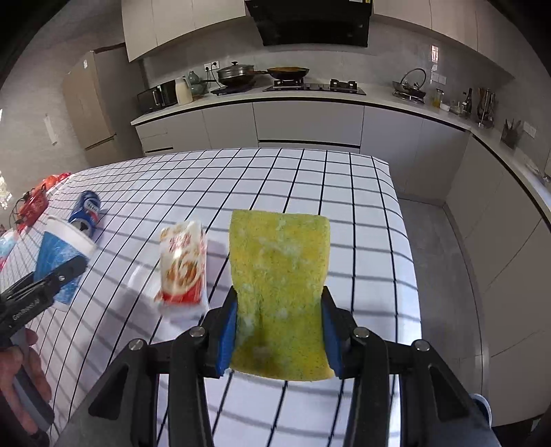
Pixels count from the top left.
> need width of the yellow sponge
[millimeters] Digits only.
43
